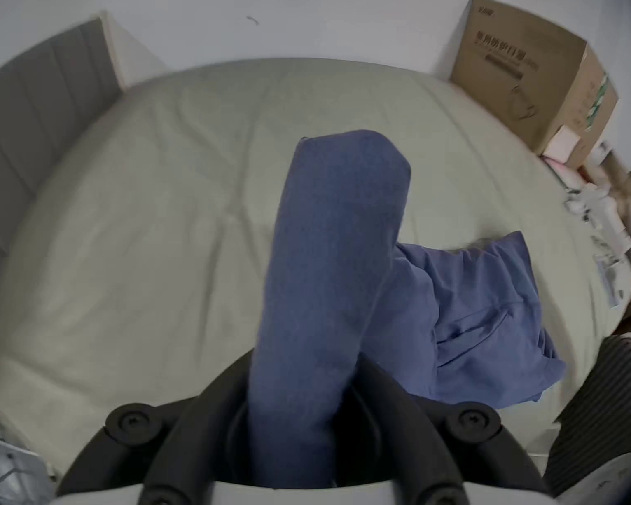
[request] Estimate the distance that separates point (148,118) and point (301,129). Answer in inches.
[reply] 17.1 inches
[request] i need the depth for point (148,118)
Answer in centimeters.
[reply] 44.4 centimeters
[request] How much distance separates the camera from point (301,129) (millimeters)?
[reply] 403 millimeters
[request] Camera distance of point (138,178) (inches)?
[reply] 12.6 inches
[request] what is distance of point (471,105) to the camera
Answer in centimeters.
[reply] 64.5 centimeters
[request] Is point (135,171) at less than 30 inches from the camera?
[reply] yes
